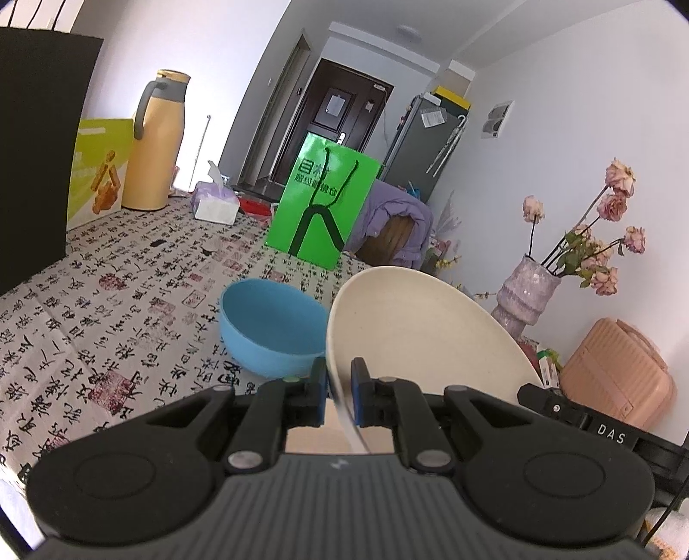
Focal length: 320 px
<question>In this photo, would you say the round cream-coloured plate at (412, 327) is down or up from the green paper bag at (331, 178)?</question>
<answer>down</answer>
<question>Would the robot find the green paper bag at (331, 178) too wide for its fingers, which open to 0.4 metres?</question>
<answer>no</answer>
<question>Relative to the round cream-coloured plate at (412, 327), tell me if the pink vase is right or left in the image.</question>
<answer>right</answer>
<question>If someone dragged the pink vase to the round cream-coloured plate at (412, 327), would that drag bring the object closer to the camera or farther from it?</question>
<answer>closer</answer>
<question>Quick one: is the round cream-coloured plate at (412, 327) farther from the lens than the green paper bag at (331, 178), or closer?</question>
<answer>closer</answer>
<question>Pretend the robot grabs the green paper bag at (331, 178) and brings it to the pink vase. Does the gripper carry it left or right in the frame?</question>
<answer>right</answer>
